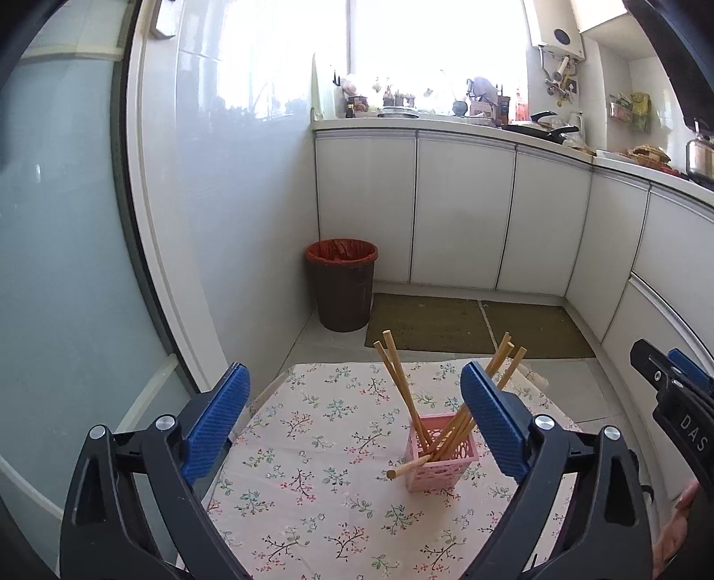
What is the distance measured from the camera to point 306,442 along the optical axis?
37.9 cm

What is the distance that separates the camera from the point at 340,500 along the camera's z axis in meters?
0.292

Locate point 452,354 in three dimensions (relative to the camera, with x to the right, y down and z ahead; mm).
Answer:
(336, 218, 911)

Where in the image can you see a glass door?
(67,268)

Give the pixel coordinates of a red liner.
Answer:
(342, 250)

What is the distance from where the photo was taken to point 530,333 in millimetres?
977

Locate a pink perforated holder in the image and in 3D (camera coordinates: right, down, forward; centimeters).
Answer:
(442,464), at (9.4, 19.1, 25.0)

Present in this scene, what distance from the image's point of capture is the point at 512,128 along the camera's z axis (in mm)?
949

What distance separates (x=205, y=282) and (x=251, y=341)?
0.803ft

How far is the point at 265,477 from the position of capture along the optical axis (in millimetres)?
318

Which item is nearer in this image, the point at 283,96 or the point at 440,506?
the point at 440,506

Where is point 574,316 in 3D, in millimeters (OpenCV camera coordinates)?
(1034, 115, 1008)

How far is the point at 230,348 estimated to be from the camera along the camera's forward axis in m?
0.577

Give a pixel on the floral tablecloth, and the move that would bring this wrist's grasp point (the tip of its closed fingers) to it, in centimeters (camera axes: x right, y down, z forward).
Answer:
(321, 482), offset (-4.9, 23.3, 18.7)

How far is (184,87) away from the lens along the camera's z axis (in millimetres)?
301

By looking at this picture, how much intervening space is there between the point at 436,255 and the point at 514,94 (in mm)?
1178

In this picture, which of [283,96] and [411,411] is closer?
[411,411]

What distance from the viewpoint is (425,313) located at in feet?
3.684

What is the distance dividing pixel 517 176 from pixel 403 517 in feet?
3.660

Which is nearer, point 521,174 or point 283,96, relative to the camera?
point 283,96

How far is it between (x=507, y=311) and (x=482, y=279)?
0.194 meters
